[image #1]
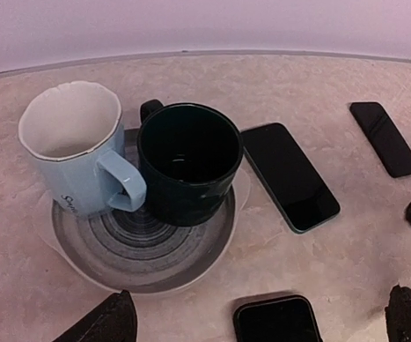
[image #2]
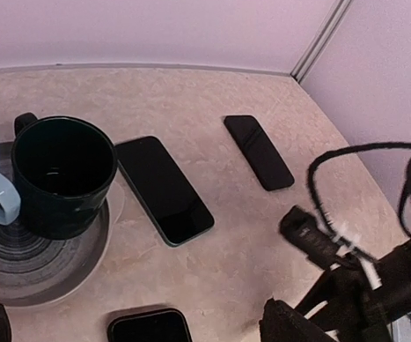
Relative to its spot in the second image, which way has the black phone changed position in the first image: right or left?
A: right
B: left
A

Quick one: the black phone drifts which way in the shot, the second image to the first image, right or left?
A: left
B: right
B

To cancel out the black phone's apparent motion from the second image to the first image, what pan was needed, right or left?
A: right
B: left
A

